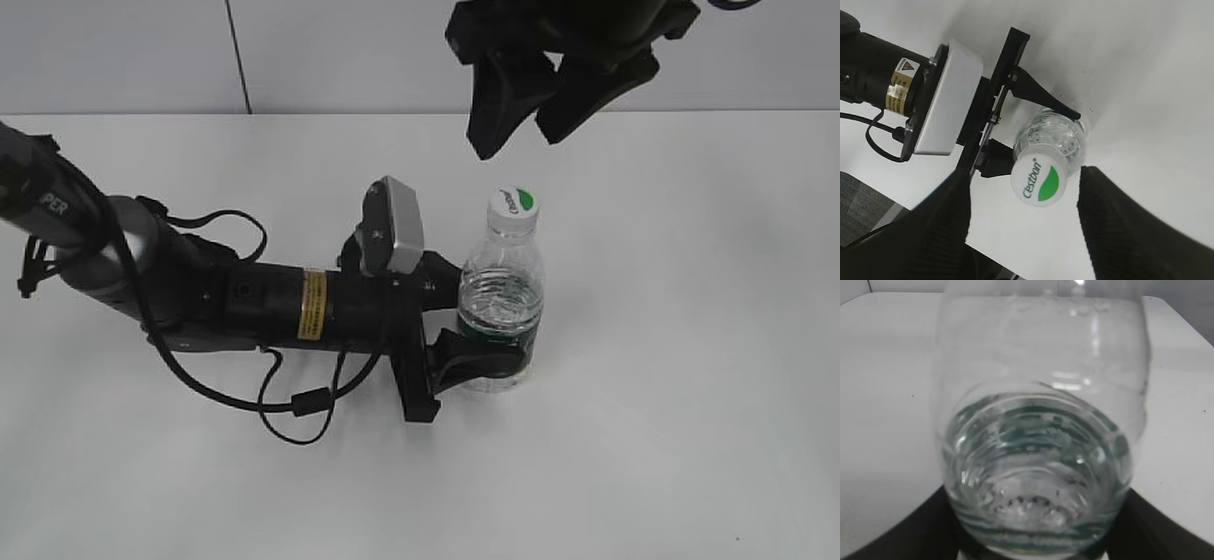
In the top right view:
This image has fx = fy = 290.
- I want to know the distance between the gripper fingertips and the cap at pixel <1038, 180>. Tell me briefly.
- 39 millimetres away.
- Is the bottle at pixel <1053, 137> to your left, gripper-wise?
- no
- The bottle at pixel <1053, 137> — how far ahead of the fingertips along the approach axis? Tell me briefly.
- Roughly 97 millimetres.
